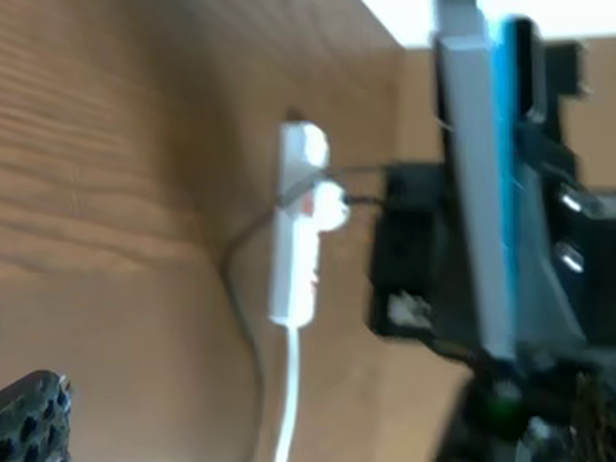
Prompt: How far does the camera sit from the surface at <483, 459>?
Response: 28.1cm

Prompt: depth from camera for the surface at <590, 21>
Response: 88.4cm

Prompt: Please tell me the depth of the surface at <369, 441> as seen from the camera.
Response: 103.2cm

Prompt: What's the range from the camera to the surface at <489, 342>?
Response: 19.0cm

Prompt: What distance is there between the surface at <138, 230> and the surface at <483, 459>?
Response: 27.2cm

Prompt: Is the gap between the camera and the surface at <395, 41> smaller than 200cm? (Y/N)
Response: Y

